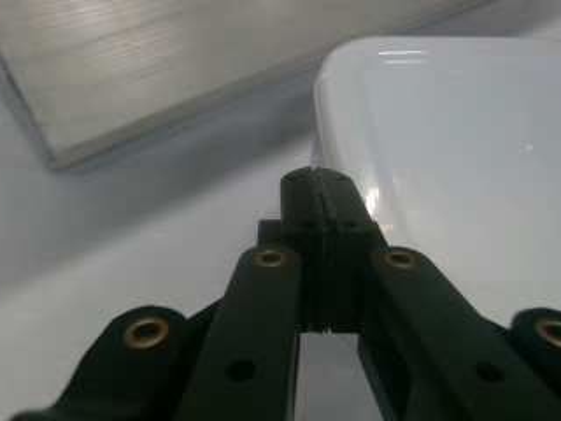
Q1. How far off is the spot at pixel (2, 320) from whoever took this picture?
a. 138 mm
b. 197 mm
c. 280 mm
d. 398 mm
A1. a

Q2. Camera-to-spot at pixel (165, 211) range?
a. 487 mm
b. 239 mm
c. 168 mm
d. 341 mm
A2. c

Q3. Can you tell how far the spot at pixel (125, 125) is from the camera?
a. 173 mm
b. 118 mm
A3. a

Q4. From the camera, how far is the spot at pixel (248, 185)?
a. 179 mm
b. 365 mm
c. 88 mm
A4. a

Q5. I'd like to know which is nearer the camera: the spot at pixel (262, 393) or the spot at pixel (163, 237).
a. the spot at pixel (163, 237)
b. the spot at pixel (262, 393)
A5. b

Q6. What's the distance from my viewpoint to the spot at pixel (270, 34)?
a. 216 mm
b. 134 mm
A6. a

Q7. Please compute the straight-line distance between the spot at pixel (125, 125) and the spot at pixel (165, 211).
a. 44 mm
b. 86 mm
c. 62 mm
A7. a

